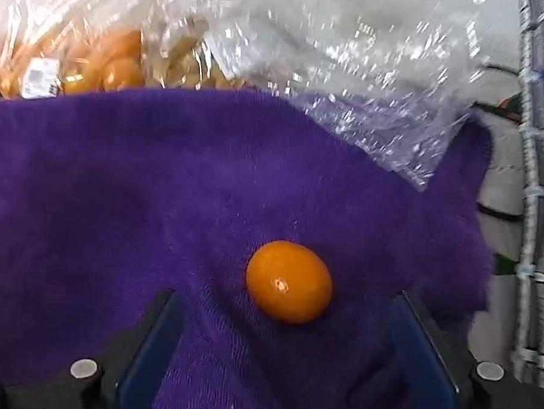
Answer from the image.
> Estimate the orange near (287, 280)'s real width, not how big it looks in the image. Give it in inches. Return JSON.
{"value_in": 1.4}
> Camera distance of the orange near (287, 280)? Give it in inches. Return JSON.
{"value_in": 5.6}
